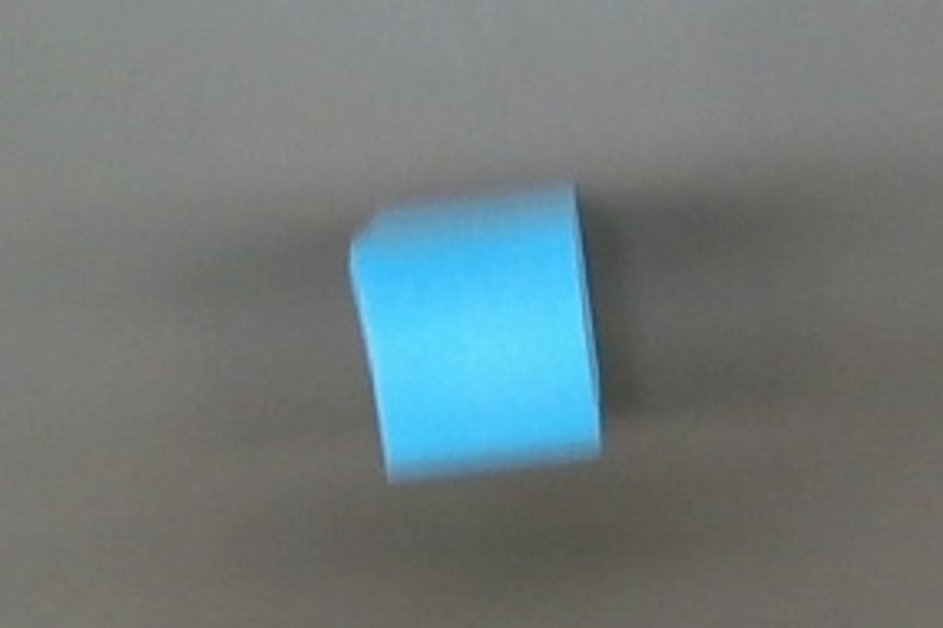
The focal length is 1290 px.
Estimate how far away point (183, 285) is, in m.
0.396
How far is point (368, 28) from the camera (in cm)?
36.5
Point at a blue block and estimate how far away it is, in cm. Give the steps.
Pixel: (474, 285)
Opposite edges: (367, 347), (590, 320)
Apparent size = sqrt((590 - 367)^2 + (347 - 320)^2) = 225 px
Actual size ≈ 5.7 cm
Depth = focal length * actual size / apparent size = 1290 * 5.7 / 225 = 32.7 cm
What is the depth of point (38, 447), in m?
0.417
